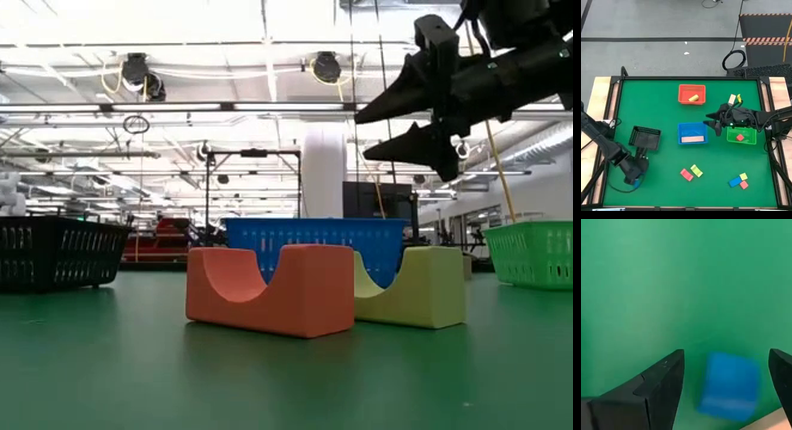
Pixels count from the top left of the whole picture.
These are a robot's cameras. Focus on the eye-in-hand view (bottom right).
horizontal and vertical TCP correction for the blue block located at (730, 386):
0.3 cm to the right and 2.1 cm down
